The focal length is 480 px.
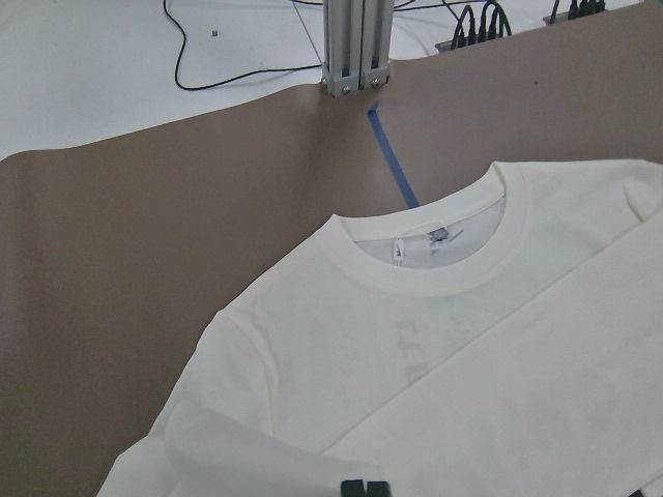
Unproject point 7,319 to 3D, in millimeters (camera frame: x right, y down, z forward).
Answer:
(-274, 58, 405)

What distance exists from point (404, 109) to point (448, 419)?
316 millimetres

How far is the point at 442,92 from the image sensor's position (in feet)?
1.710

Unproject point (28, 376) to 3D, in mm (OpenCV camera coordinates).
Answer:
(-241, 100, 381)

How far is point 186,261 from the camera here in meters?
0.429

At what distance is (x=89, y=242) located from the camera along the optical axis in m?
0.440

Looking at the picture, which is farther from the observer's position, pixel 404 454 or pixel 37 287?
pixel 37 287

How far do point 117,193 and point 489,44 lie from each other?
44.0 centimetres

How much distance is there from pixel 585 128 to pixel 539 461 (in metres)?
0.334

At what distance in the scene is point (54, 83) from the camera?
0.695 meters

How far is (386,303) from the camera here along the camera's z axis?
40.3 cm

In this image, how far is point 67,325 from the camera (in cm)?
40.2

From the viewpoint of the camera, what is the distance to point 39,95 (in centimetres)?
68.4

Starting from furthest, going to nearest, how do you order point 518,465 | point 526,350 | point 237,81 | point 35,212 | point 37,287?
point 237,81
point 35,212
point 37,287
point 526,350
point 518,465

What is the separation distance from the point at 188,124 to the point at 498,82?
13.33 inches

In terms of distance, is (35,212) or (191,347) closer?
(191,347)

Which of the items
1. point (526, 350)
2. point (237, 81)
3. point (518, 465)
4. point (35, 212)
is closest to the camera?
point (518, 465)

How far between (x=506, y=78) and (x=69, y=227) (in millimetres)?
474

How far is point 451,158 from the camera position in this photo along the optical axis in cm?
47.7

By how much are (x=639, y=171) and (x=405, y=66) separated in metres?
0.262

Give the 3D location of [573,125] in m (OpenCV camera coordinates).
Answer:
(0.248, -0.129, 0.495)

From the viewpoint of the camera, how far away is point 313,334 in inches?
15.39

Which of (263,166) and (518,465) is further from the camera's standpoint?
(263,166)
